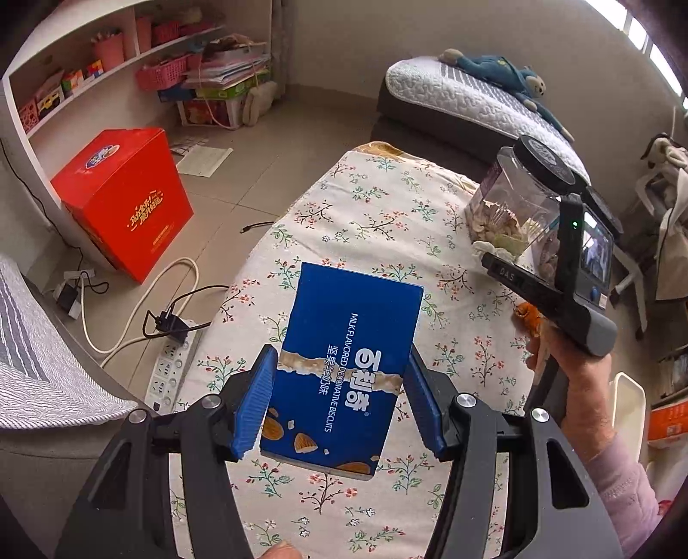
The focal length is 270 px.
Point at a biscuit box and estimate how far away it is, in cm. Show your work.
Position in the image: (345, 352)
Edge pixels: (279, 357), (401, 386)
Size in pixels = sqrt((401 - 279)**2 + (386 - 357)**2) = 125 px
True size ~ 5.3 cm
Distance = focal length * true size / size in pixels = 270 * 5.3 / 125 = 11.4 cm
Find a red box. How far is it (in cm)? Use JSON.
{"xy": [123, 189], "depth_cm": 37.7}
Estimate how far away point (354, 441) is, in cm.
9.9
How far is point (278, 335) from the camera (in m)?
0.255
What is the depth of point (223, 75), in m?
0.629
